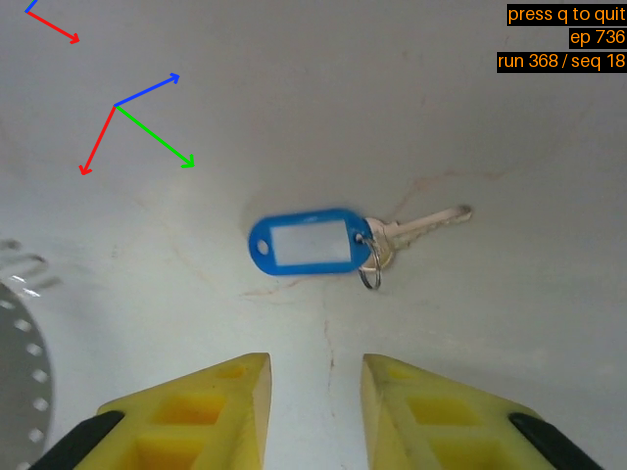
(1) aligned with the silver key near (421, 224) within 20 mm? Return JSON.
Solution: {"value": false}
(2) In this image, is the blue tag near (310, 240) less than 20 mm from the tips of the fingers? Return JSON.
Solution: {"value": false}
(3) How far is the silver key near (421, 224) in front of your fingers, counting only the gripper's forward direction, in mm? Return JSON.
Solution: {"value_mm": 41}
